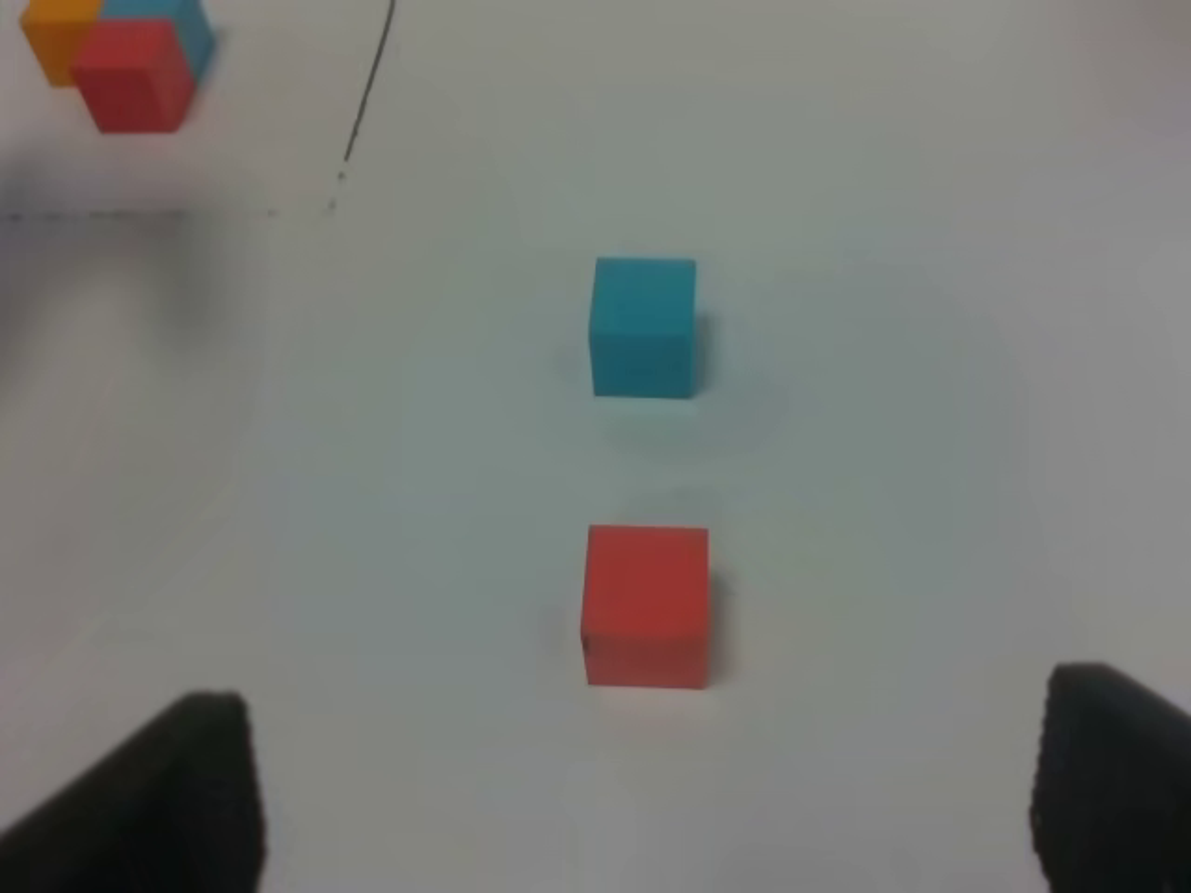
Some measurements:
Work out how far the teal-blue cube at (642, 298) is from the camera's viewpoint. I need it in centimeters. Roughly 43.7 centimeters.
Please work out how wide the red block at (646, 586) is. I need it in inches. Probably around 1.6 inches.
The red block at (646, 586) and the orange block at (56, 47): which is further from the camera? The orange block, it's more distant.
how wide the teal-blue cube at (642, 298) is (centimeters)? The teal-blue cube at (642, 298): about 4.0 centimeters.
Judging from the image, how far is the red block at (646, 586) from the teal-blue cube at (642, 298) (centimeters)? Roughly 12.9 centimeters in a straight line.
